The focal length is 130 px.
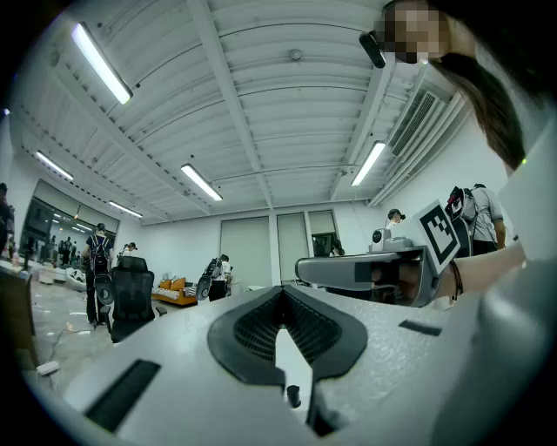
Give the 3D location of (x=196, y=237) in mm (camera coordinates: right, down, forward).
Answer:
(-2723, 499, 3835)

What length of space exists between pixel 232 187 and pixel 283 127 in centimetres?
187.7

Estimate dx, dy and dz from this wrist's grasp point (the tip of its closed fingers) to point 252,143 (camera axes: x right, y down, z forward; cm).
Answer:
(-43.4, -128.4, 174.1)

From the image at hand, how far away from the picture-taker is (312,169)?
8.539 ft

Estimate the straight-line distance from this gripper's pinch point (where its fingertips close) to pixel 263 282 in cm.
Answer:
361.8

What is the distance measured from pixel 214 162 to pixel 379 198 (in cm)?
404.6

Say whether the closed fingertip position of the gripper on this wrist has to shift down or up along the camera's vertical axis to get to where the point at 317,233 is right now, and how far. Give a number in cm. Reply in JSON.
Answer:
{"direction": "down", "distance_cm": 25.8}

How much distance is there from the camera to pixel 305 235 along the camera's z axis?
3650 mm

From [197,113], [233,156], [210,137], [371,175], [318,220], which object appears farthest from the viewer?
[318,220]

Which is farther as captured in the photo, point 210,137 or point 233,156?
point 233,156

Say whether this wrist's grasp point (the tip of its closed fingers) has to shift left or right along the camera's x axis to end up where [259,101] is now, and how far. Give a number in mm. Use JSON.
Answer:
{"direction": "left", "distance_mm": 264}

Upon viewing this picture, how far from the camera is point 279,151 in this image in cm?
212.8

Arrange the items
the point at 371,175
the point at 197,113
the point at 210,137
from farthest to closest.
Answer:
the point at 371,175
the point at 210,137
the point at 197,113

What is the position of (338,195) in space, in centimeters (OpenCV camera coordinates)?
(167.8, -75.6, 352.5)

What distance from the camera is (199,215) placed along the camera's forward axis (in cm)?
389.7

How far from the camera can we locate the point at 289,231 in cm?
374.6

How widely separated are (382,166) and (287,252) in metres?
3.19

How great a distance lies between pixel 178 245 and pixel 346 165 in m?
5.27

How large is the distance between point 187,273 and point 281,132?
4469 millimetres

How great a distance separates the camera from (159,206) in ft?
11.17

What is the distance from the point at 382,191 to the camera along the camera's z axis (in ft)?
9.07

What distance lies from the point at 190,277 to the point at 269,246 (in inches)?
104.71

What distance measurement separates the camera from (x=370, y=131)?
1661mm

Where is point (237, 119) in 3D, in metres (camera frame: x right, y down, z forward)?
(-0.538, -1.284, 1.360)

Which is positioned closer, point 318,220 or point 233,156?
point 233,156

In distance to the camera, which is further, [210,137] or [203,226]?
[203,226]

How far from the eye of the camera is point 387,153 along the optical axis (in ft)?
6.69
